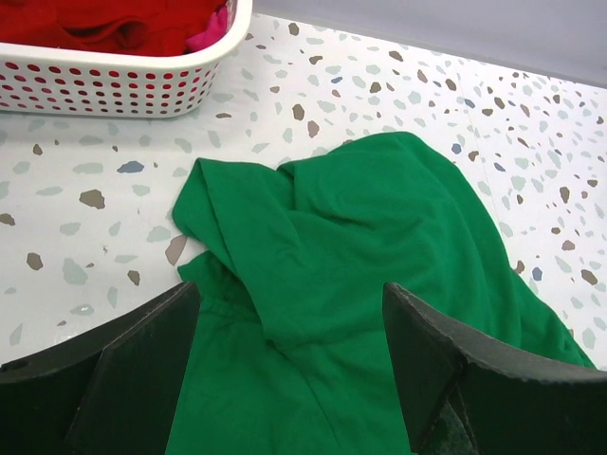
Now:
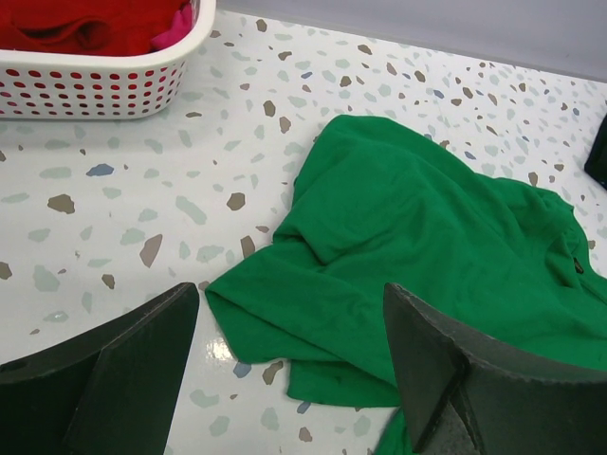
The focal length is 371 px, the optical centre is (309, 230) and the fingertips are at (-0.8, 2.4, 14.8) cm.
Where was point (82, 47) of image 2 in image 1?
[121, 47]
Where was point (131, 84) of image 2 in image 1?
[165, 84]
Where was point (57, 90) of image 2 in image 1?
[95, 88]
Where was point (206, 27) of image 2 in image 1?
[242, 31]
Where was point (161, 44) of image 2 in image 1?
[196, 45]
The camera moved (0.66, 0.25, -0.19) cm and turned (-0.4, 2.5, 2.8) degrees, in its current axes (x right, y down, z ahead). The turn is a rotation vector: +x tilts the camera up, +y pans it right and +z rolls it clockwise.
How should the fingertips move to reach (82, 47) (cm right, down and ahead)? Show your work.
Match in image 1: (121, 47)
Lens distortion: small
Corrected for the turn = (121, 47) rotated by (0.4, -2.5, -2.8) degrees = (90, 49)
Disparity in x = 90 - 82 = 8 px, too small to triangulate
Estimated depth ~ 27.0 cm
Right of the camera ~ -16.7 cm
Down from the camera ~ -13.5 cm
From the fingertips = (right, down, depth) - fingertips = (-16.7, -13.5, 27.0) - (-0.8, 2.4, 14.8) = (-15.9, -15.9, 12.2) cm
Would closing now pinch that exact spot? no
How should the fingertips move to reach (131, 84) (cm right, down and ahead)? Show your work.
Match in image 1: (165, 84)
Lens distortion: small
Corrected for the turn = (165, 84) rotated by (0.4, -2.5, -2.8) degrees = (138, 86)
Disparity in x = 138 - 131 = 7 px, too small to triangulate
Estimated depth ~ 26.5 cm
Right of the camera ~ -12.9 cm
Down from the camera ~ -10.5 cm
From the fingertips = (right, down, depth) - fingertips = (-12.9, -10.5, 26.5) - (-0.8, 2.4, 14.8) = (-12.1, -12.9, 11.7) cm
Would closing now pinch that exact spot? no
